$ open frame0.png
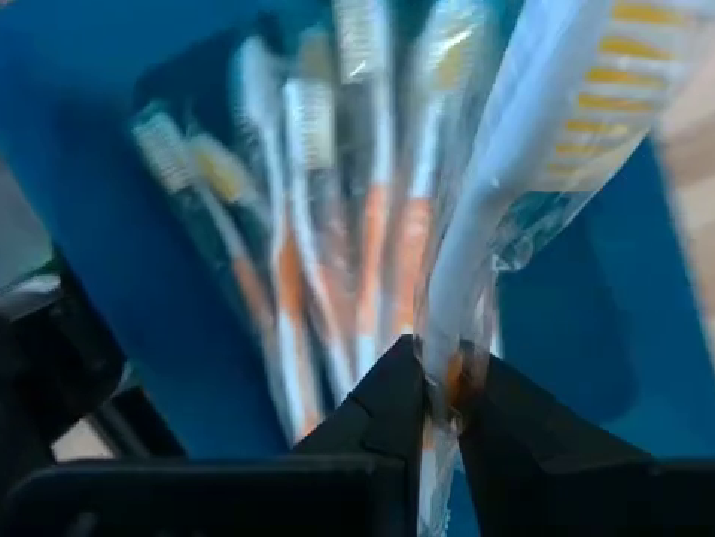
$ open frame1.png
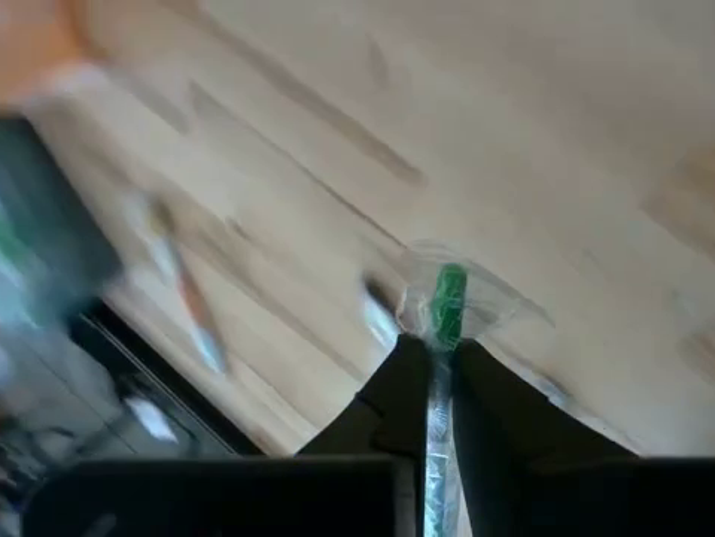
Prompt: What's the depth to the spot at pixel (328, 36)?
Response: about 0.219 metres

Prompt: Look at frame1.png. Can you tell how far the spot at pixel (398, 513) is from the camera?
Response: about 0.037 metres

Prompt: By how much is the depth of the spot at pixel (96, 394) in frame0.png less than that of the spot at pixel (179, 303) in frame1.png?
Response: 0.255 metres

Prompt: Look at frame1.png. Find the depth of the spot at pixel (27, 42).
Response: about 0.313 metres

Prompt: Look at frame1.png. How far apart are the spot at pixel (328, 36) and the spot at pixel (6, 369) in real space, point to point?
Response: about 5.951 metres

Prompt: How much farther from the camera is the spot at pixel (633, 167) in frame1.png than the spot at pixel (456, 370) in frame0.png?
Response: 0.074 metres

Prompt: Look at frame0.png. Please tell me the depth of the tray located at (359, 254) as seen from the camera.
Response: about 0.185 metres

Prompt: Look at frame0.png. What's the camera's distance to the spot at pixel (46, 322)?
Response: about 0.177 metres

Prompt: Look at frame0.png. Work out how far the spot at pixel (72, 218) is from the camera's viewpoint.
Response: about 0.177 metres

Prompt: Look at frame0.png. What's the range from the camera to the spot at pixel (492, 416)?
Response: about 0.072 metres

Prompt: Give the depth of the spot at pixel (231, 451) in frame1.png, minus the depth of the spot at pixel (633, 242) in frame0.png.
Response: 0.319 metres

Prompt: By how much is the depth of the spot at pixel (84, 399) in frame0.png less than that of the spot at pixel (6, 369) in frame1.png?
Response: 4.772 metres

